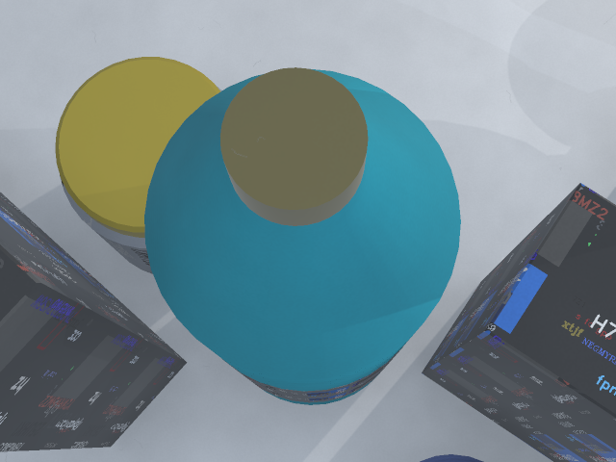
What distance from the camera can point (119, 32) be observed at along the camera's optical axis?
0.54m

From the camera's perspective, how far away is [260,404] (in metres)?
0.50

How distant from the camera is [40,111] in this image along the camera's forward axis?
0.54m

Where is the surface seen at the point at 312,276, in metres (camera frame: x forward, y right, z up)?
(0.241, 0.001, -0.011)

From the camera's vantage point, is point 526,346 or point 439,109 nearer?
point 526,346

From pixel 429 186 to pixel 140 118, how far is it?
18.9 cm

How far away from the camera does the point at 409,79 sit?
53.6 cm

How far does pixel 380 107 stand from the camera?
0.27 m

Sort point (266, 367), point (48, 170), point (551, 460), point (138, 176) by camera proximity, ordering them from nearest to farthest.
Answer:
point (266, 367), point (138, 176), point (551, 460), point (48, 170)

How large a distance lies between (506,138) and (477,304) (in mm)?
139

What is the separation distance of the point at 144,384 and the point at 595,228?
0.742ft

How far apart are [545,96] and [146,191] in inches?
9.01

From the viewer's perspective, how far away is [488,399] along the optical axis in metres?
0.44

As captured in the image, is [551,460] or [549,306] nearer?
[549,306]

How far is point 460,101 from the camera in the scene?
1.749ft

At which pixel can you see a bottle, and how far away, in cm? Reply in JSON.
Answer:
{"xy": [303, 230], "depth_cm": 22.3}

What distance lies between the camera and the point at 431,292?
274 mm

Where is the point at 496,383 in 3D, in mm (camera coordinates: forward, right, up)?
(384, 71, -57)
